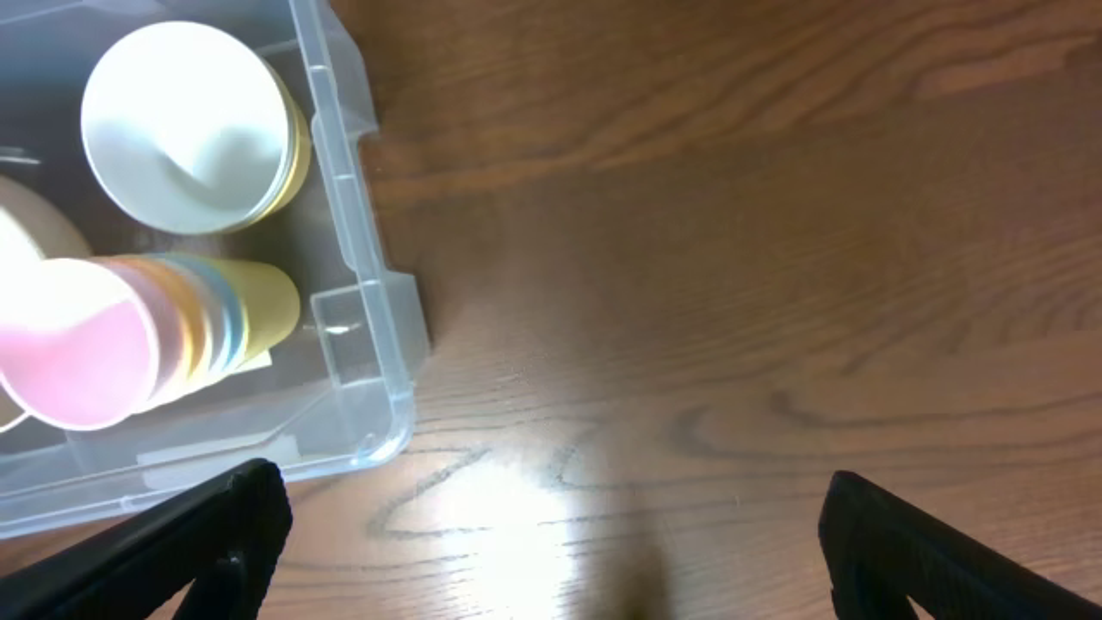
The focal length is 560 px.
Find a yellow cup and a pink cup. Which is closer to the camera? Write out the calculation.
Yellow cup: pixel (262, 285), depth ~ 33.5 cm
Pink cup: pixel (78, 328), depth ~ 24.1 cm
Compare the depths: 24.1 < 33.5
Closer to the camera: pink cup
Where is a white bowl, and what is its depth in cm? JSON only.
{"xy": [185, 114], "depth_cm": 35.7}
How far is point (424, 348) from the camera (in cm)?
39.7
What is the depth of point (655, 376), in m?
0.402
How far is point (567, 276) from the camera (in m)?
0.395
